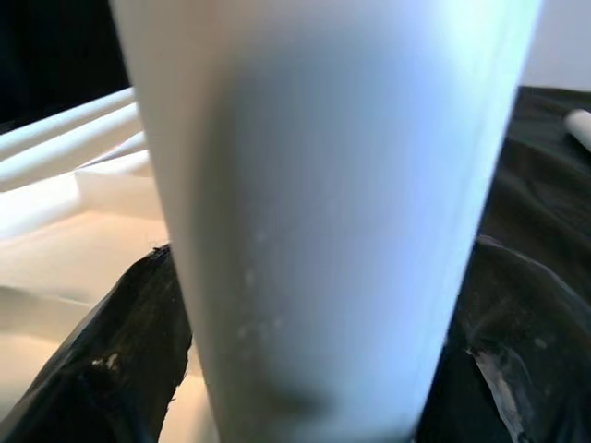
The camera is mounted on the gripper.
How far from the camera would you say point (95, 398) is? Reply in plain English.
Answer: Point (95, 398) appears at a camera distance of 0.057 metres.
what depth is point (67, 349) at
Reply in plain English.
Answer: Point (67, 349) has a depth from the camera of 0.060 metres.
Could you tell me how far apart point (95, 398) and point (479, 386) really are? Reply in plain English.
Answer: As the crow flies, point (95, 398) to point (479, 386) is 0.062 metres.
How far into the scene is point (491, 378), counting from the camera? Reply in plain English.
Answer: The camera is separated from point (491, 378) by 0.062 metres.
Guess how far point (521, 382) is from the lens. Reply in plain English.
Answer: Measured from the camera, point (521, 382) is 0.060 metres away.
